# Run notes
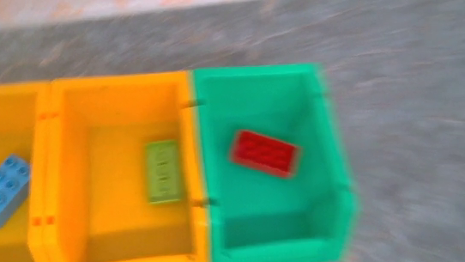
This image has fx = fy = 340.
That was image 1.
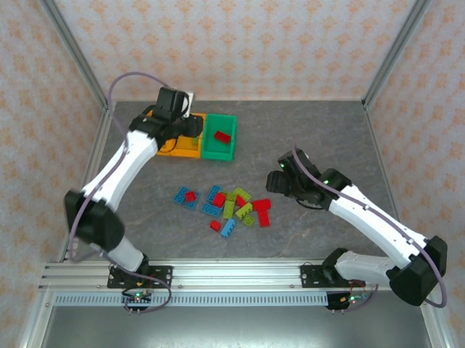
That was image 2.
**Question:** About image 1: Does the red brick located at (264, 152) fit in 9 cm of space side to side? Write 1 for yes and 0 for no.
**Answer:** 1

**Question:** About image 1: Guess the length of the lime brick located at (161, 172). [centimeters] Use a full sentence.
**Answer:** The actual length of the lime brick located at (161, 172) is close to 7 cm.

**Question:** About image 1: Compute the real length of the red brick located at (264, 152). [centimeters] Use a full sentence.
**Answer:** In the real world, the longest dimension of the red brick located at (264, 152) is about 6 cm.

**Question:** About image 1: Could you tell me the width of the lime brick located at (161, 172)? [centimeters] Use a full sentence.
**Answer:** For the lime brick located at (161, 172), the width is 3 cm.

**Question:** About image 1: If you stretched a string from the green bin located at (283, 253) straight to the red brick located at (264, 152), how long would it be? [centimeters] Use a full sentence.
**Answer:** Between the green bin located at (283, 253) and the red brick located at (264, 152), the distance is 10 cm.

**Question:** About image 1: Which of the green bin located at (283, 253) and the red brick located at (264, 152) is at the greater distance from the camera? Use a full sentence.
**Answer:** Between the red brick located at (264, 152) and the green bin located at (283, 253), the one that lies farther from the camera is the red brick.

